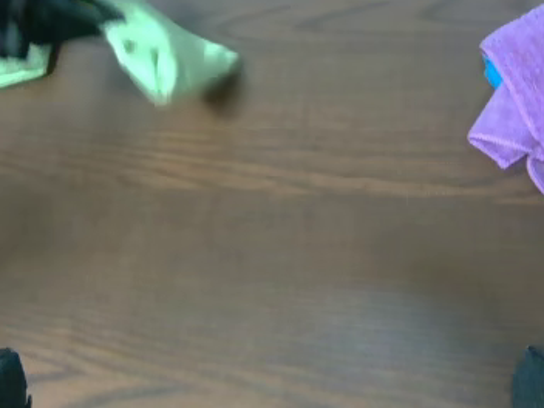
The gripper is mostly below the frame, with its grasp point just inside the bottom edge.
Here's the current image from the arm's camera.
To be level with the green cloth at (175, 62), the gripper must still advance 0.378 m.
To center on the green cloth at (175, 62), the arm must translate left.
